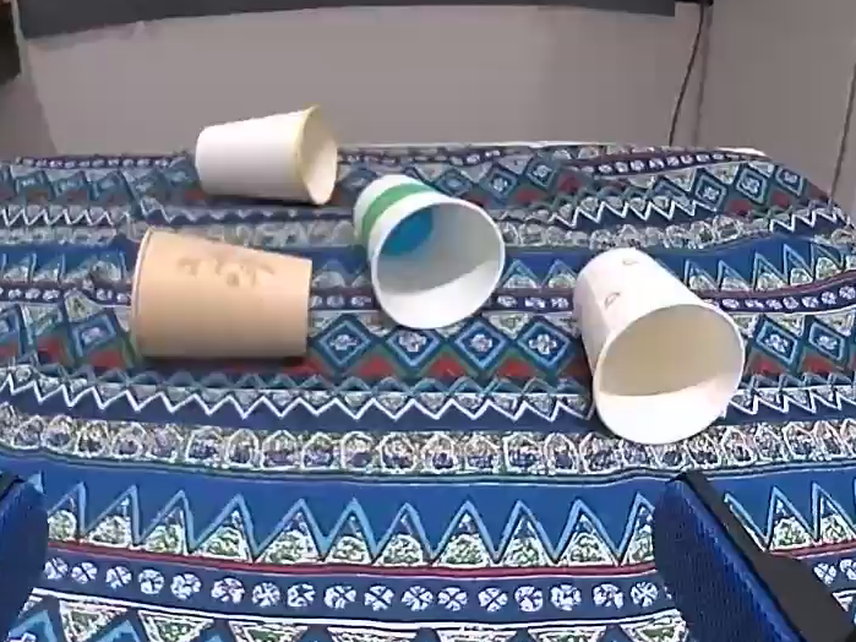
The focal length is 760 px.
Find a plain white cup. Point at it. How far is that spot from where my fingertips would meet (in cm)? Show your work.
Where the fingertips would meet: at (345, 478), depth ~ 12.9 cm
Plain white cup: at (267, 154), depth ~ 53.4 cm
Forward = object depth - fingertip depth = 53.4 - 12.9 = 40.5 cm
Right of the fingertips ~ -5.3 cm
Down from the fingertips ~ -11.9 cm
Distance = sqrt(forward**2 + right**2 + down**2) = sqrt(40.5**2 + (-5.3)**2 + (-11.9)**2) = 42.5 cm
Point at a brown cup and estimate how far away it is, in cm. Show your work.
Position in the image: (219, 297)
Opposite edges: (131, 291), (309, 314)
Apparent size = sqrt((309 - 131)**2 + (314 - 291)**2) = 179 px
Real size ~ 9.0 cm
Distance from the camera = focal length * real size / apparent size = 760 * 9.0 / 179 = 38.2 cm
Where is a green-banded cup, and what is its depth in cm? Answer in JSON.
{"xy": [428, 244], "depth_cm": 47.5}
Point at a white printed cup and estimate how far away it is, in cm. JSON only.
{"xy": [658, 344], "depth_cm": 34.2}
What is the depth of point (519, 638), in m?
0.25
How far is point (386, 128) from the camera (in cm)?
132.2
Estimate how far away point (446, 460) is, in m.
0.33
